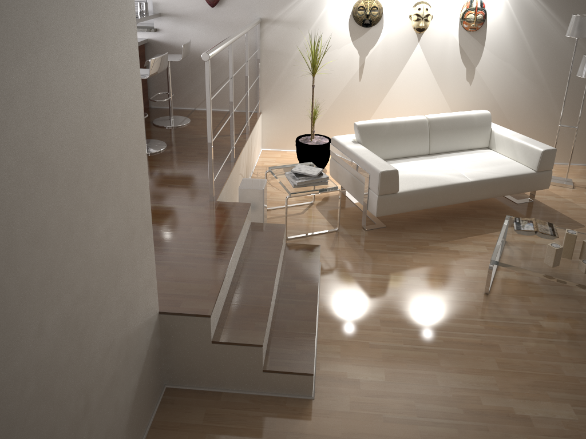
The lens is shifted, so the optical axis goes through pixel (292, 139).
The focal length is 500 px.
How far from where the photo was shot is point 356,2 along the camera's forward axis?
5224 millimetres

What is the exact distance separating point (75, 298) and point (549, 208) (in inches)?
167

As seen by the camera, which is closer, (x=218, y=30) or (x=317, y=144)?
(x=317, y=144)

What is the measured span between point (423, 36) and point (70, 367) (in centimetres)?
462

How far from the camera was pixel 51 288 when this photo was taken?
56.3 inches

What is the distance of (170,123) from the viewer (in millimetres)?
5166

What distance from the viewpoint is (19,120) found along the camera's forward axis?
125 cm

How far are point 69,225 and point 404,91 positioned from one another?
447 centimetres

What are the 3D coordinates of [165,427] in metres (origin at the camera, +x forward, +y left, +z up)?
(2.31, 0.59, -1.33)

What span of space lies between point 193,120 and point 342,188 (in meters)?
1.76

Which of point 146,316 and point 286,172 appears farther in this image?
point 286,172

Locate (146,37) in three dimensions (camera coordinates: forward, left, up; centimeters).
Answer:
(553, 162, 113)

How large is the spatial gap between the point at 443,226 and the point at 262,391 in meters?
2.26

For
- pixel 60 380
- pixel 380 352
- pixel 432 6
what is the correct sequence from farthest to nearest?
pixel 432 6
pixel 380 352
pixel 60 380

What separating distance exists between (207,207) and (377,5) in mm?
2940

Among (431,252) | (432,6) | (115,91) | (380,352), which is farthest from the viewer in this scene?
(432,6)

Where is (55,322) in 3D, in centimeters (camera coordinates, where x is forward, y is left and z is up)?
(146, 69, -53)

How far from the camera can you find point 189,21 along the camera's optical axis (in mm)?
5430

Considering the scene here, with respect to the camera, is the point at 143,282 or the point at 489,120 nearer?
the point at 143,282

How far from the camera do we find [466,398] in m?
2.51

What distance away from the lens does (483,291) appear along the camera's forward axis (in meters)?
3.35

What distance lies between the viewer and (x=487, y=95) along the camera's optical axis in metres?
5.43

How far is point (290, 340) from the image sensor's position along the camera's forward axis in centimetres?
266
